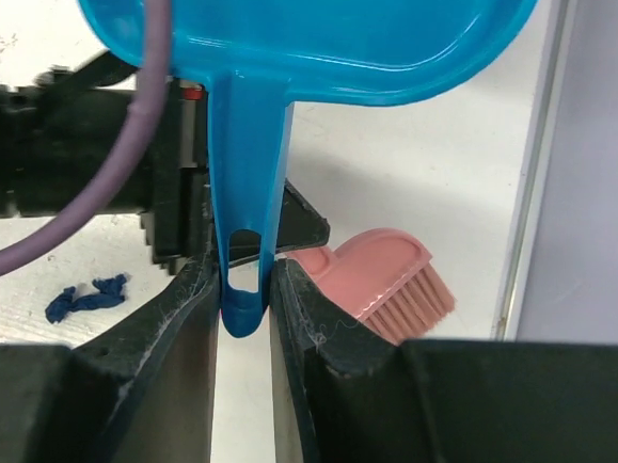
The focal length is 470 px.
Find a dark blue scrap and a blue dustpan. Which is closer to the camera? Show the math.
Dark blue scrap: at (108, 298), depth ≈ 40.1 cm
Blue dustpan: at (368, 29), depth ≈ 11.3 cm
Depths: 11.3 < 40.1
Answer: blue dustpan
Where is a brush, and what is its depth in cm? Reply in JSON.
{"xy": [375, 276], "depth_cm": 30.1}
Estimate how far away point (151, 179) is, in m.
0.198
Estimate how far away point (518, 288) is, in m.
0.441
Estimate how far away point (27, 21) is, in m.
0.434
